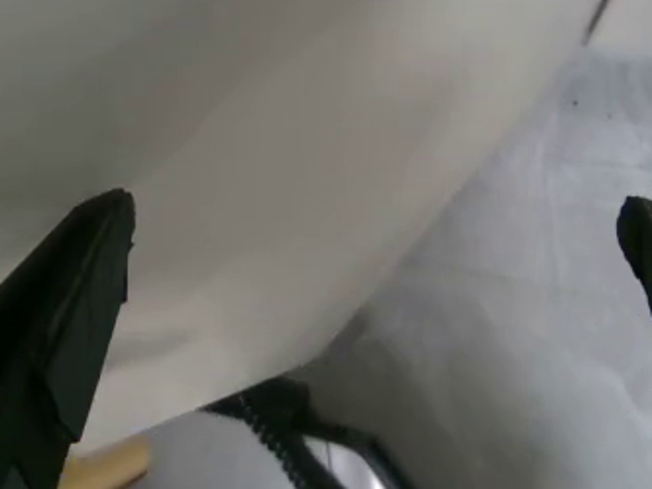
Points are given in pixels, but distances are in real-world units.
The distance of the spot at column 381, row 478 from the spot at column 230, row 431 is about 12 cm.
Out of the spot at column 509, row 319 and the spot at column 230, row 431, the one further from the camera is the spot at column 509, row 319.
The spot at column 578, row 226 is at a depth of 69 cm.
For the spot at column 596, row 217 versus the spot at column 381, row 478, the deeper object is the spot at column 596, row 217.
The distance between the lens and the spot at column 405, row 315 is 73 cm.
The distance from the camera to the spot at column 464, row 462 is 71 cm.
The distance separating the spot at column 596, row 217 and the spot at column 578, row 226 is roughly 2 cm.
